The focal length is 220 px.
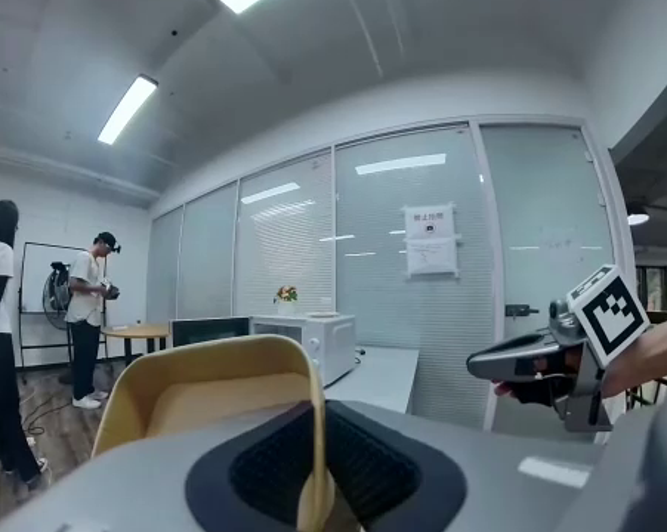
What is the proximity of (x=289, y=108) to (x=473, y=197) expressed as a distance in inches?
78.40

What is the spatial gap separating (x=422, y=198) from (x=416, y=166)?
266 millimetres

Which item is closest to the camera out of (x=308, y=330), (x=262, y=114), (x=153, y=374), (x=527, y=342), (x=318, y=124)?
(x=153, y=374)

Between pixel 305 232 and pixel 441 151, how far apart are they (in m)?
1.215

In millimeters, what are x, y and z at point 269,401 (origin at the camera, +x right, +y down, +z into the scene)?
(-42, 90, 128)

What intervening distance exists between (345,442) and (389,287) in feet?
4.860

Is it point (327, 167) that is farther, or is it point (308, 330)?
point (327, 167)

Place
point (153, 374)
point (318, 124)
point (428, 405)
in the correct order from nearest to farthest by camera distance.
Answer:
point (153, 374)
point (428, 405)
point (318, 124)

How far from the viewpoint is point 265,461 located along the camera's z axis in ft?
0.196

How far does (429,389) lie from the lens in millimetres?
1289

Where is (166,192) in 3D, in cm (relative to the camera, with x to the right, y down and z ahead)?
(-257.8, -121.7, 293.8)

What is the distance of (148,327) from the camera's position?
198.4 centimetres

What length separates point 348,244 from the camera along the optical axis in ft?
5.481

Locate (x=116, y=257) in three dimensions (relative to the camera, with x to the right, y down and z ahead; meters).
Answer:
(-3.266, -0.223, 2.540)

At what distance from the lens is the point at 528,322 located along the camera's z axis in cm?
112.2

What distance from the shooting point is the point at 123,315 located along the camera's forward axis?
252.1 centimetres

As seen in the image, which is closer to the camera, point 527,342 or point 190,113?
point 527,342

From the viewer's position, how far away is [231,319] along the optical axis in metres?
0.886

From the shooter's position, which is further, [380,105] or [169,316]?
[169,316]

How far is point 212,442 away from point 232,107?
341.5cm

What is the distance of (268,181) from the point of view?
2092mm

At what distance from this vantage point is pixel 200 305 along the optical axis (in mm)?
2271

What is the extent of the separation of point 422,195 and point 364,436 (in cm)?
165.6
